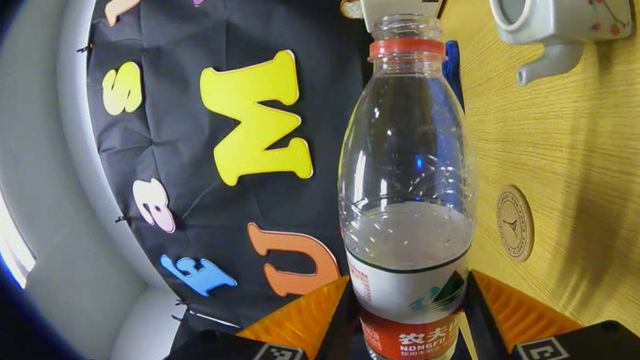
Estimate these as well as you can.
pixel (x=501, y=337) distance to camera: 6.9 cm
depth to pixel (x=305, y=146): 65.9 cm
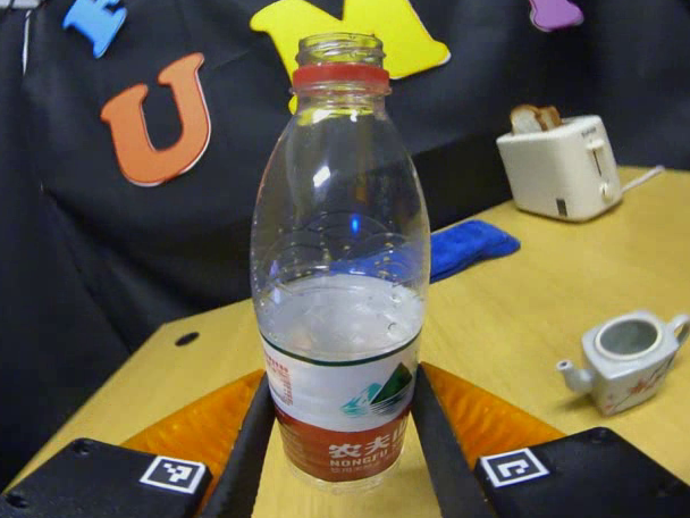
pixel (x=211, y=133) distance to camera: 63.9 cm
depth to pixel (x=426, y=115): 58.7 cm
